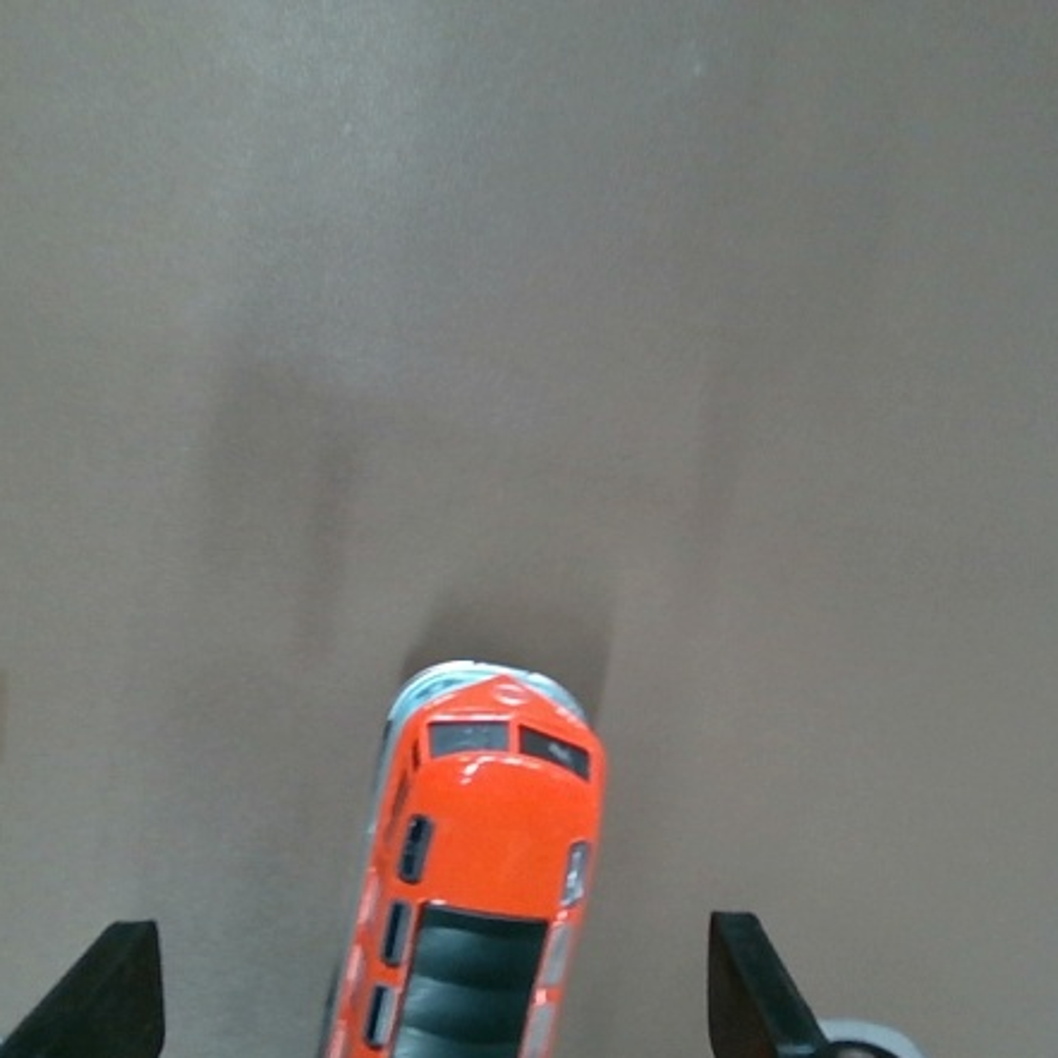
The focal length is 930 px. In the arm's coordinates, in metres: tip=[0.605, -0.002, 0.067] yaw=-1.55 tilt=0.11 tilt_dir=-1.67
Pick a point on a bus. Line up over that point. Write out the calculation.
Bus: at (472, 922)
Going straight down, the gripper lands at: (434, 886)
Gap right in the picture ≈ 0.007 m
Gap up in the picture ≈ -0.008 m
Picture right, in the arm's axes = (cos(yaw), sin(yaw)) = (cos(-1.55), sin(-1.55)) = (0.021, -1.000)
Picture up, in the arm's axes = (-sin(yaw), cos(yaw)) = (1.000, 0.021)
Move = gap right × picture right + gap up × picture up = 0.007 × (0.021, -1.000) + (-0.008) × (1.000, 0.021) = (-0.008, -0.007) m
Goal = tip + move = (0.605, -0.002) + (-0.008, -0.007) = (0.597, -0.009) m
Length of the move = √((-0.008)² + (-0.007)²) = 0.011 m
Lined up already (within 0.02 m)? 0.011 < 0.02, so yes
